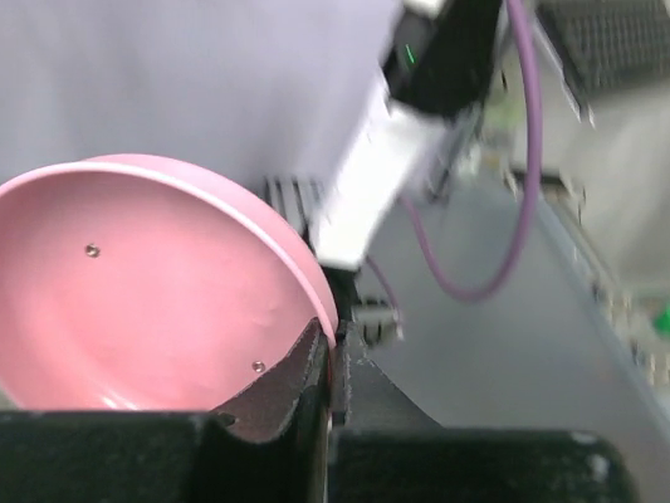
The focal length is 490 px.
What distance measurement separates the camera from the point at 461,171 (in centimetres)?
88.7

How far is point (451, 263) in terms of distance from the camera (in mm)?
786

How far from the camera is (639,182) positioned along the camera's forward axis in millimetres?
1119

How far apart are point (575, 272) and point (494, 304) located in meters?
0.197

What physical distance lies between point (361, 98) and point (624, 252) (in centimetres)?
95.6

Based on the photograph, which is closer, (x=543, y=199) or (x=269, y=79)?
(x=269, y=79)

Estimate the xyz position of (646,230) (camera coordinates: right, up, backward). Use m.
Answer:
(0.820, 0.055, -1.251)

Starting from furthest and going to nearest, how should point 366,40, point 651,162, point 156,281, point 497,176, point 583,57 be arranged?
point 651,162, point 497,176, point 366,40, point 583,57, point 156,281

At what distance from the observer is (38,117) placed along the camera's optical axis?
2.250 feet

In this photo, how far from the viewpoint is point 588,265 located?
2.703 feet

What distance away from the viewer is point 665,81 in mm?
621

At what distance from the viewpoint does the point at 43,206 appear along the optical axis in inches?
5.29

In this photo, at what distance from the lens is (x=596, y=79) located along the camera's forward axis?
565mm

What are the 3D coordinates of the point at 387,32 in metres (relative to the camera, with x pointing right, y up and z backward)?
(0.074, 0.304, -0.691)

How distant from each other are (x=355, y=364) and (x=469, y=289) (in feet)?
2.227

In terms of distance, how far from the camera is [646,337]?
0.737m

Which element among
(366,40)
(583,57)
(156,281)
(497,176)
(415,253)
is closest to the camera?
(156,281)

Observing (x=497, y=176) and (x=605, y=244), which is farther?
(x=605, y=244)

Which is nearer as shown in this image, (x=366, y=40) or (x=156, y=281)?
(x=156, y=281)

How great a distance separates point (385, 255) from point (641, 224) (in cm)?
84.7

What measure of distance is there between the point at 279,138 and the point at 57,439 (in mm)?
777

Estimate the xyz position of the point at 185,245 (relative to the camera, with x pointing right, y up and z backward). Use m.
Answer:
(-0.043, 0.002, -0.143)

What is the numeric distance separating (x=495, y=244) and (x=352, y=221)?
16.98 inches
